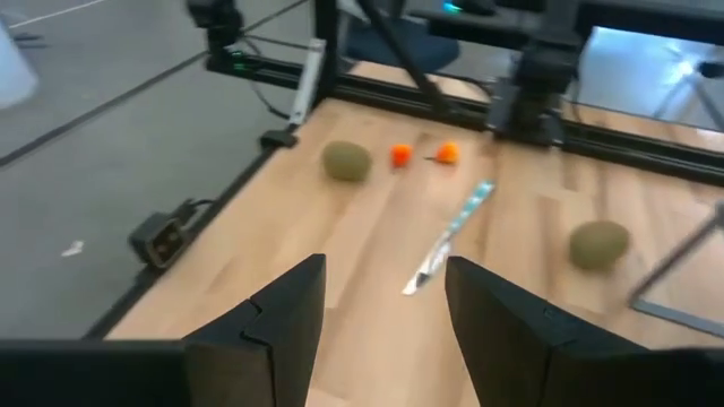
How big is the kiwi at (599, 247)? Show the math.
Real span ≈ 5.6 cm
Endpoints: (599, 221), (599, 269)
Apparent span = 269 − 221 = 48 px
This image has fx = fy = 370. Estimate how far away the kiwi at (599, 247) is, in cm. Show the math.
Distance = focal length × real span ÷ apparent span = 370 × 5.6 ÷ 48 = 43.2 cm
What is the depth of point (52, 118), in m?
2.095
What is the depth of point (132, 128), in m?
2.071
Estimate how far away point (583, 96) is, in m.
2.484
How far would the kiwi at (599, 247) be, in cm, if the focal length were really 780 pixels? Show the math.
Distance = focal length × real span ÷ apparent span = 780 × 5.6 ÷ 48 = 91.0 cm
